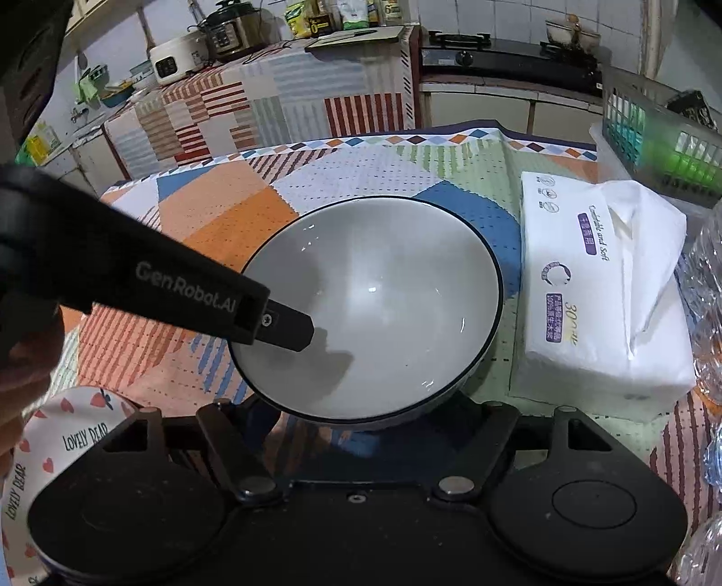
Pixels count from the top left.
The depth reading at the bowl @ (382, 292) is 0.159 meters.
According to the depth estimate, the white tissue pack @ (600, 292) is 0.118 meters from the camera.
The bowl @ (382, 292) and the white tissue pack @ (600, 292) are 0.102 meters apart.
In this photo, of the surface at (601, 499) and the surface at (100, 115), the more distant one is the surface at (100, 115).
